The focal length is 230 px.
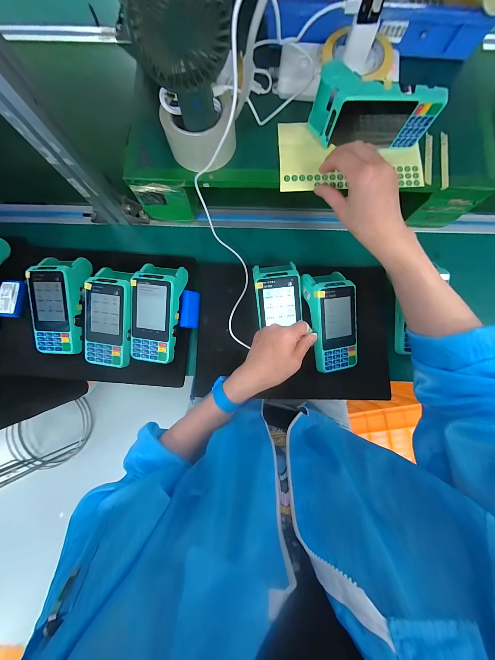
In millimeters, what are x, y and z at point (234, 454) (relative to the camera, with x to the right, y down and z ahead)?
(-18, 165, 312)

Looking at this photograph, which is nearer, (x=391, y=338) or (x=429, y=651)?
(x=429, y=651)

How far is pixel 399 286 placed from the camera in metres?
0.330

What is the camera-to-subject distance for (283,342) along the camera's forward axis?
1.103 feet

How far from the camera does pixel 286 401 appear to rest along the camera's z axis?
58.9 cm

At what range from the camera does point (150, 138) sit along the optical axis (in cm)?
37.5

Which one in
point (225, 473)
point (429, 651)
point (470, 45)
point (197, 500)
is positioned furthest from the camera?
point (470, 45)

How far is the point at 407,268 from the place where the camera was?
313 mm

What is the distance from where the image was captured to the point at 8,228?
0.468 m

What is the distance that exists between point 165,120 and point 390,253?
1.183 ft

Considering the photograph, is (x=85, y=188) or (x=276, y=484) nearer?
(x=276, y=484)

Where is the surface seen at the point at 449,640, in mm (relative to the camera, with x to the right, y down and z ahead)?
(133, 204, 155)

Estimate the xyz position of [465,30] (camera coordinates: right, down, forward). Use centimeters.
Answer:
(32.2, -44.2, 34.7)

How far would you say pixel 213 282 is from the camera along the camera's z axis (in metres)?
0.453

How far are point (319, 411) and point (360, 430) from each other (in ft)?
0.811

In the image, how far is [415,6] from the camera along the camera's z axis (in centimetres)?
34.6

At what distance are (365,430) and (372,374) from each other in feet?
1.142

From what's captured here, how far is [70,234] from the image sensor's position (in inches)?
19.27

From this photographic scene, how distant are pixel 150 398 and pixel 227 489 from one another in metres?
1.189

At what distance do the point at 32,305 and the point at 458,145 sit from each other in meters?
0.741

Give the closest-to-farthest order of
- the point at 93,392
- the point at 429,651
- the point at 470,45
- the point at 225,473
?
the point at 429,651 → the point at 225,473 → the point at 470,45 → the point at 93,392

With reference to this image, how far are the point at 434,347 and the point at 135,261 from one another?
1.672 ft

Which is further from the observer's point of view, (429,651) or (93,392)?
(93,392)
